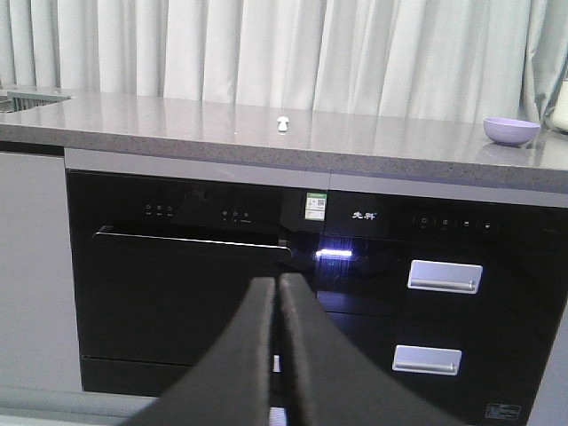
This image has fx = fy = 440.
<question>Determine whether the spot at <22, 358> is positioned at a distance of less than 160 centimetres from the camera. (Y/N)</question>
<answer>Y</answer>
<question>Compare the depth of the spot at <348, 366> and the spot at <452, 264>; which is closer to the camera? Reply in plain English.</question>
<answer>That's the spot at <348, 366>.</answer>
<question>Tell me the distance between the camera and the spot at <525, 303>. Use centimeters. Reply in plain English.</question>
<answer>105.4 centimetres from the camera.</answer>
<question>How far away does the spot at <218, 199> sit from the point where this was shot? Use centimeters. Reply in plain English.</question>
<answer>99.7 centimetres or so.</answer>
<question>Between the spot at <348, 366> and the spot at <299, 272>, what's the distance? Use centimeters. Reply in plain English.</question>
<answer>It's about 98.4 centimetres.</answer>
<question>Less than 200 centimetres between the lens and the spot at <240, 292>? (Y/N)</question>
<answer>Y</answer>
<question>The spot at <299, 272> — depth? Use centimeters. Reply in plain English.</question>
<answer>Maybe 104.6 centimetres.</answer>
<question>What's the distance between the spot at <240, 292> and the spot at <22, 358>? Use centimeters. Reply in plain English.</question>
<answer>Looks like 59.9 centimetres.</answer>
